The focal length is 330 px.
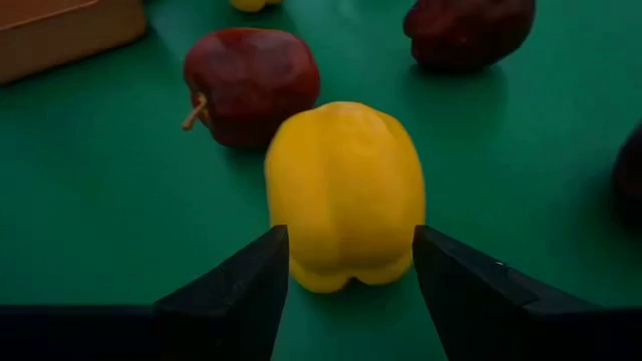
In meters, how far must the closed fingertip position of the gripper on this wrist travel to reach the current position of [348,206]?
0.014

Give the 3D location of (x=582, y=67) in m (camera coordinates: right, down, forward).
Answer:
(0.198, -0.088, 0.246)

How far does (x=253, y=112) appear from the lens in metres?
0.194

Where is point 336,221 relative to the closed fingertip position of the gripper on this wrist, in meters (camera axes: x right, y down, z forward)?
(-0.006, -0.004, 0.012)

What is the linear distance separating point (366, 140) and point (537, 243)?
0.371ft

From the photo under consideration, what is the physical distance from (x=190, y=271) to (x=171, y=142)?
115 mm

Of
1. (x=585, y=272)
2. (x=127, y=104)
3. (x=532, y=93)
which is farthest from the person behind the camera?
(x=127, y=104)

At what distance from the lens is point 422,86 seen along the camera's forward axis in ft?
0.836

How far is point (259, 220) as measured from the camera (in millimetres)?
196

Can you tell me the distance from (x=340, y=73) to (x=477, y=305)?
0.795 ft

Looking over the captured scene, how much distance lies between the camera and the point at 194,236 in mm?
195

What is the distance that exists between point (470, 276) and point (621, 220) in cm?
15.7

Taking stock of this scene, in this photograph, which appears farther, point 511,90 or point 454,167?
point 511,90

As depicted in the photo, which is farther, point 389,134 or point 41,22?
point 41,22

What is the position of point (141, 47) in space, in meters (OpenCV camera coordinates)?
(-0.201, -0.149, 0.355)

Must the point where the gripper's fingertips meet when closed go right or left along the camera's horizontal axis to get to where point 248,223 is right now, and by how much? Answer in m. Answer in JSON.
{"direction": "left", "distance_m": 0.056}

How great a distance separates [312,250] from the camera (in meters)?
0.123

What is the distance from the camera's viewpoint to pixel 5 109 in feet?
1.015

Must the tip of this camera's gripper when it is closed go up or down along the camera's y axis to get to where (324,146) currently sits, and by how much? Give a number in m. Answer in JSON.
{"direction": "up", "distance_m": 0.032}

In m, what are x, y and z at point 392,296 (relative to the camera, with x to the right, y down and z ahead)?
(0.034, 0.056, 0.159)

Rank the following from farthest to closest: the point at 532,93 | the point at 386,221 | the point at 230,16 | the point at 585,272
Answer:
the point at 230,16
the point at 532,93
the point at 585,272
the point at 386,221

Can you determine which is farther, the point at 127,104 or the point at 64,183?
the point at 127,104

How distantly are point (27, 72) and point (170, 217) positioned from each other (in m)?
0.274

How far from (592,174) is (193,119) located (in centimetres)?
23.9

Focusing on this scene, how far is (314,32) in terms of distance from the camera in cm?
32.9

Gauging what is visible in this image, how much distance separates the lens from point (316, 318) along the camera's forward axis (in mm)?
157

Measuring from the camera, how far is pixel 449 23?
0.221m
